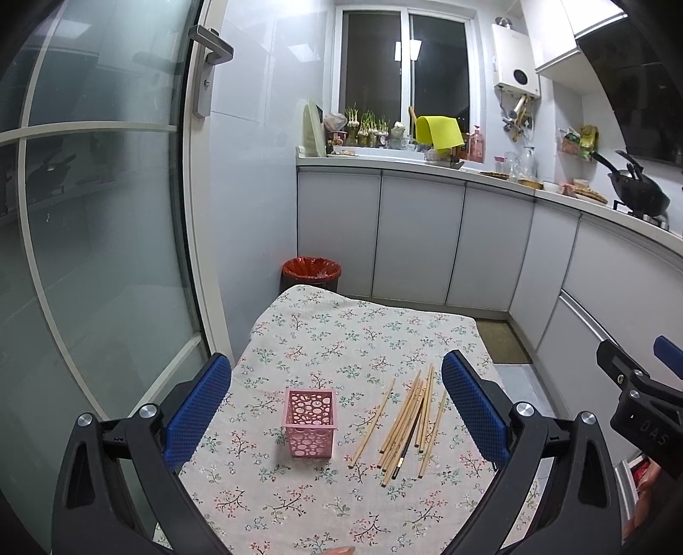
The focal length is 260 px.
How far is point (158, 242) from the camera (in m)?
0.33
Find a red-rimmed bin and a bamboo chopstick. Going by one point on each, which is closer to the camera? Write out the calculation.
Red-rimmed bin: pixel (295, 276), depth ≈ 105.9 cm
Bamboo chopstick: pixel (373, 422), depth ≈ 43.1 cm
Comparison: 43.1 < 105.9
Closer to the camera: bamboo chopstick
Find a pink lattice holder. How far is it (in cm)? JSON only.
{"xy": [309, 419], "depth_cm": 40.9}
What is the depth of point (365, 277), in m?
1.33
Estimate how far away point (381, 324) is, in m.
0.72
